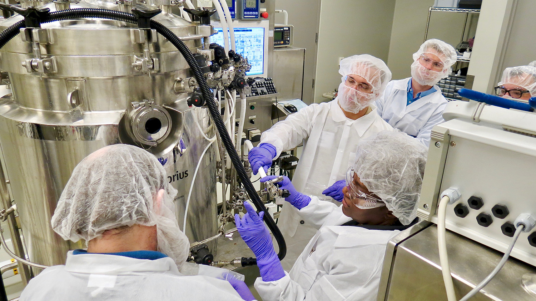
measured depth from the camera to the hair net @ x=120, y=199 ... 33.4 inches
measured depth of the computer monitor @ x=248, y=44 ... 94.9 inches
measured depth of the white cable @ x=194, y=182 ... 50.9 inches
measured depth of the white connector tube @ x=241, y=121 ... 54.8 inches
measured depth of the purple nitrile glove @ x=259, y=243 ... 46.3 inches
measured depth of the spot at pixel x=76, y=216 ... 33.3 inches
